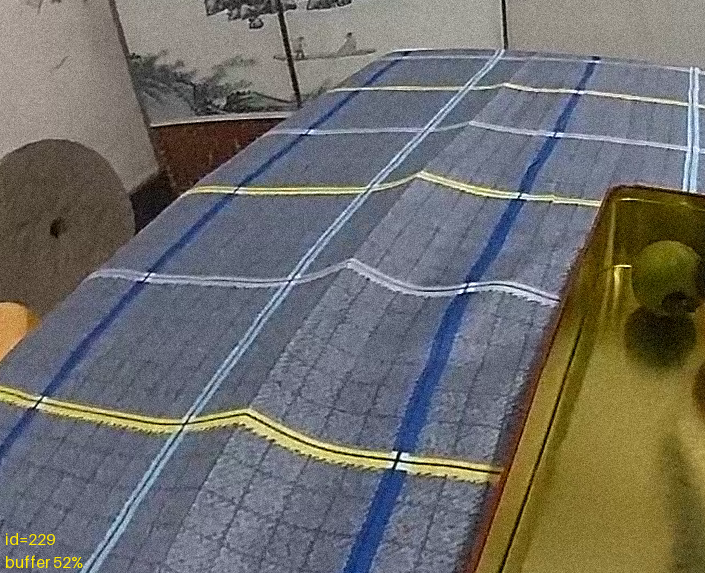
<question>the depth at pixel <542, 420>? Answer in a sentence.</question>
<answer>Pixel <542, 420> is at a depth of 212 mm.</answer>
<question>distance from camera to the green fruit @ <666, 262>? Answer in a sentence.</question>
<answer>From where the picture was taken, the green fruit @ <666, 262> is about 271 mm away.</answer>
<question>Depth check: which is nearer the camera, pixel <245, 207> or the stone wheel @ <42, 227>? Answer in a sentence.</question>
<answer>For pixel <245, 207> versus the stone wheel @ <42, 227>, closer to the camera is pixel <245, 207>.</answer>
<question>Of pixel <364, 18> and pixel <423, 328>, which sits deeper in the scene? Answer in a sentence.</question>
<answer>Looking at pixel <364, 18> and pixel <423, 328>, the one further back is pixel <364, 18>.</answer>
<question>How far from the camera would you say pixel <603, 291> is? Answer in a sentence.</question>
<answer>The camera is separated from pixel <603, 291> by 303 mm.</answer>
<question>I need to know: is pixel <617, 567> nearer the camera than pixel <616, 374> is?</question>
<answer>yes</answer>
